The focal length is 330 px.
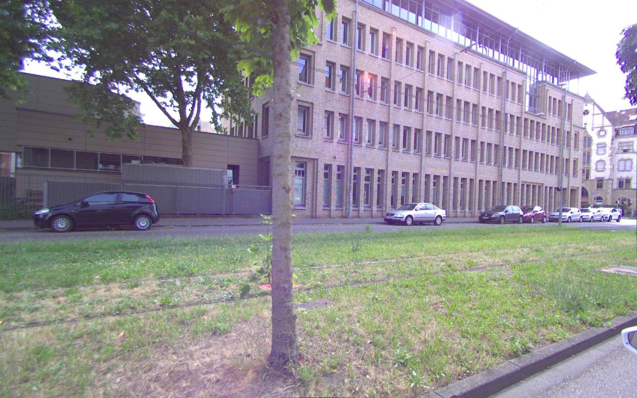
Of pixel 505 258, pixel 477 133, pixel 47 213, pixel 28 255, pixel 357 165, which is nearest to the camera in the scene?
pixel 28 255

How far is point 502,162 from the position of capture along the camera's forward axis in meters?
33.8

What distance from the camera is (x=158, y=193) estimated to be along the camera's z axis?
17212 millimetres

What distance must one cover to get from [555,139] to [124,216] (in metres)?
45.8

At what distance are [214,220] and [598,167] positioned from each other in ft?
274

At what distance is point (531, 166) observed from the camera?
122 ft

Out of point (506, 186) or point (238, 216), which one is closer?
point (238, 216)

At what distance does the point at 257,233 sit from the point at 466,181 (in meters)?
31.5

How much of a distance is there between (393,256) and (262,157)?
1643 cm

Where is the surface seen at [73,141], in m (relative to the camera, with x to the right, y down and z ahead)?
(-13.41, -3.15, 17.73)

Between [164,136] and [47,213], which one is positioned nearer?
[47,213]

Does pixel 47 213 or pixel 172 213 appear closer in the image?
pixel 47 213

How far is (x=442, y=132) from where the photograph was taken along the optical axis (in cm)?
2925

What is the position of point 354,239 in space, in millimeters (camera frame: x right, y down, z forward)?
(1073, 1173, 10518)

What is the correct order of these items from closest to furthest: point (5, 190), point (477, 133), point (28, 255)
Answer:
point (28, 255) → point (5, 190) → point (477, 133)

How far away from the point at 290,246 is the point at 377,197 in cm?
1771

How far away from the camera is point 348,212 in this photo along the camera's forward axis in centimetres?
2328

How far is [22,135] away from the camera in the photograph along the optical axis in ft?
54.5

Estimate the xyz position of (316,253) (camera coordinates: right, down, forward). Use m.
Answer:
(-0.12, 1.20, 7.81)

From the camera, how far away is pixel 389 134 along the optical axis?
82.9 feet

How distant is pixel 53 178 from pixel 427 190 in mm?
25078

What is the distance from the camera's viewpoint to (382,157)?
82.3 feet

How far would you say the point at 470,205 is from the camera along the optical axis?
1227 inches
